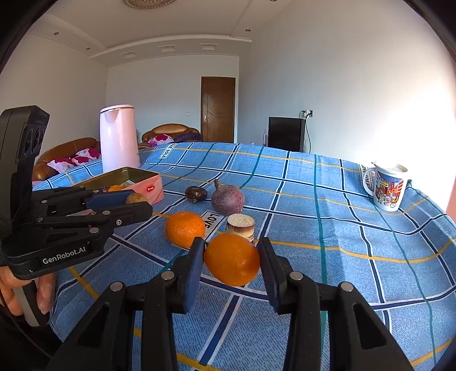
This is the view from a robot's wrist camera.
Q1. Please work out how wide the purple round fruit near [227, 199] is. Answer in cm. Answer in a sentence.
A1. From the image, the width of the purple round fruit near [227, 199] is estimated at 4.6 cm.

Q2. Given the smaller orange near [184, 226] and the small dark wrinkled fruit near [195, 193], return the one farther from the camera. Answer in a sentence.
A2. Of the smaller orange near [184, 226] and the small dark wrinkled fruit near [195, 193], the camera is farther from the small dark wrinkled fruit.

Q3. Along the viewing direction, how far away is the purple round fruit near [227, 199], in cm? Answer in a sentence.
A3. The z-distance from the camera to the purple round fruit near [227, 199] is 24.2 cm.

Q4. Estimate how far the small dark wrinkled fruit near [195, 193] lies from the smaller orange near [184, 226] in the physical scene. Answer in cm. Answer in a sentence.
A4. The estimated distance from the small dark wrinkled fruit near [195, 193] to the smaller orange near [184, 226] is 11.3 cm.

